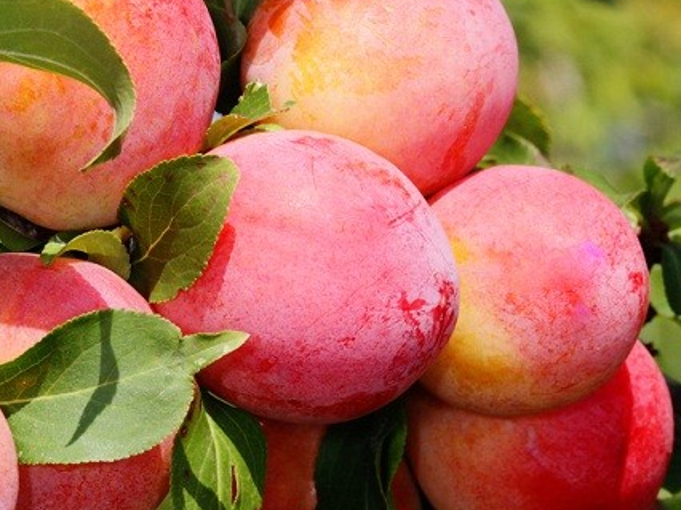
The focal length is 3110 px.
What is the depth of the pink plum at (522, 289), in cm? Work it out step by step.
Edges: (531, 165), (531, 413)
True span ≈ 4.2 cm
Span in the image = 413 - 165 = 248 px
Depth = focal length · true span / span in the image = 3110 · 4.2 / 248 = 52.7 cm
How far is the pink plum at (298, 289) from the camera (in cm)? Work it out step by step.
Edges: (155, 306), (458, 306)
True span ≈ 4.9 cm
Span in the image = 458 - 155 = 303 px
Depth = focal length · true span / span in the image = 3110 · 4.9 / 303 = 50.3 cm
